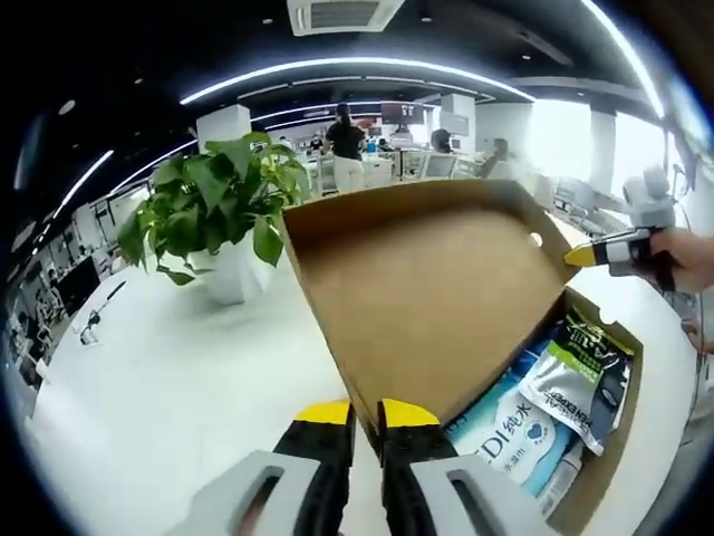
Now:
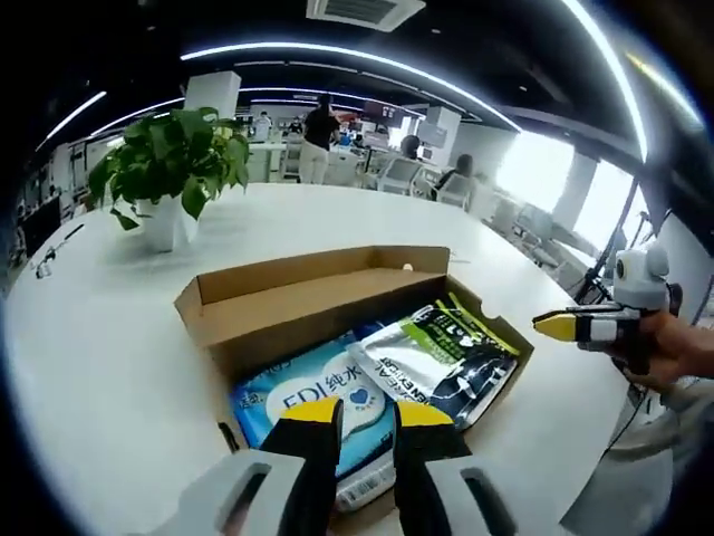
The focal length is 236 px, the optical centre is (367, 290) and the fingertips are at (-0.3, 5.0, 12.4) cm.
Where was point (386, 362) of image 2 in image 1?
[551, 392]
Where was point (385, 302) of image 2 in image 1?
[535, 330]
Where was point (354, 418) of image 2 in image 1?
[535, 450]
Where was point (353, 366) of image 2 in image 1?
[522, 404]
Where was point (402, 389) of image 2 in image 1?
[569, 414]
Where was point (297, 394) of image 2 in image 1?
[480, 448]
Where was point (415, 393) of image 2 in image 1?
[578, 415]
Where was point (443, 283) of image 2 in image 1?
[564, 296]
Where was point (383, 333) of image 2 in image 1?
[539, 363]
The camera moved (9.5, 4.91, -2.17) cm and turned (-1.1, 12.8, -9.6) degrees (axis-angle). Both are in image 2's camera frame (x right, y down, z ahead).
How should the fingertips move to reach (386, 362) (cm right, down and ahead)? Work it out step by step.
Same point in image 1: (551, 392)
Lens distortion: too large to triangulate
Depth ≈ 20.3 cm
Right of the camera ≈ 1.7 cm
Down from the camera ≈ 6.4 cm
From the fingertips = (right, down, depth) - fingertips = (1.7, 6.4, 20.3) - (-0.3, 5.0, 12.4) = (2.0, 1.4, 7.9) cm
Between the fingers? no
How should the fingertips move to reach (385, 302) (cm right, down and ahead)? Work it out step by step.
Same point in image 1: (535, 330)
Lens distortion: too large to triangulate
Depth ≈ 24.8 cm
Right of the camera = (x - centre x) × depth / focal length = (385 - 367) × 24.8 / 236 = 1.9 cm
Down from the camera = (y - centre y) × depth / focal length = (302 - 290) × 24.8 / 236 = 1.3 cm
From the fingertips = (right, down, depth) - fingertips = (1.9, 1.3, 24.8) - (-0.3, 5.0, 12.4) = (2.2, -3.7, 12.4) cm
Between the fingers? no
